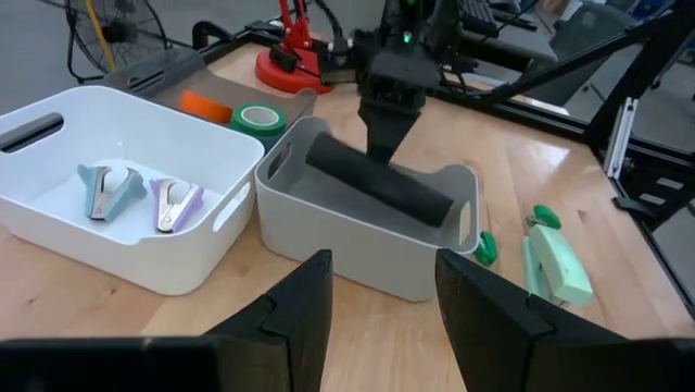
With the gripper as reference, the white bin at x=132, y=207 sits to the left.
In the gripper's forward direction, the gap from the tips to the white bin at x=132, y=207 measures 21 cm.
